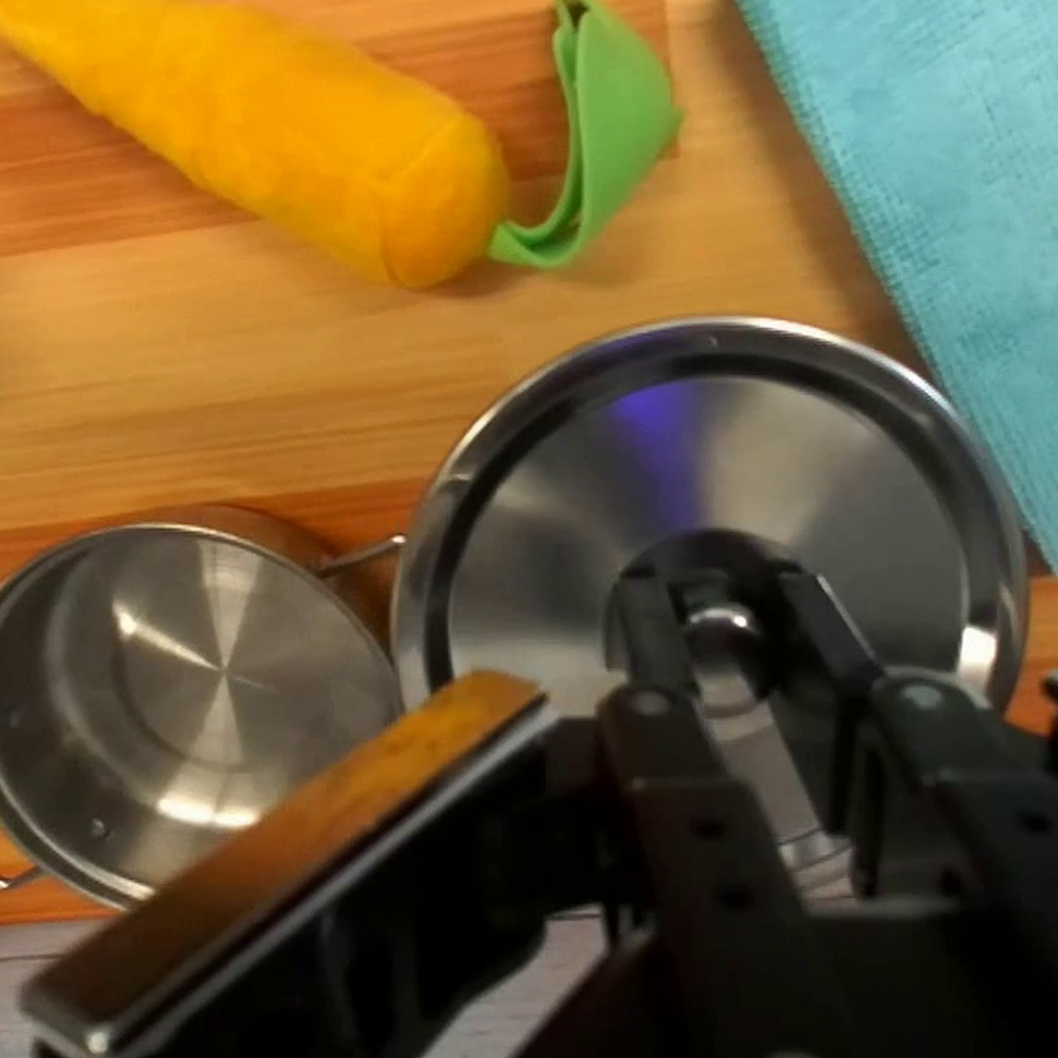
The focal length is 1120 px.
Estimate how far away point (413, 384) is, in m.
0.248
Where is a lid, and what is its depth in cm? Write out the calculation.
Position in the image: (732, 445)
Endpoints: (415, 519), (1014, 510)
Span in pixels = sqrt((1014 - 415)^2 + (519 - 510)^2) = 599 px
Real span: about 9.6 cm
Distance from the camera = focal length * real span / span in pixels = 1120 * 9.6 / 599 = 17.9 cm
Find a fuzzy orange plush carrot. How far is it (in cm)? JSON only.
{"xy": [298, 130], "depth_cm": 19.8}
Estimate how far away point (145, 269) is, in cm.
24.2
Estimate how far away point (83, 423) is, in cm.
25.6
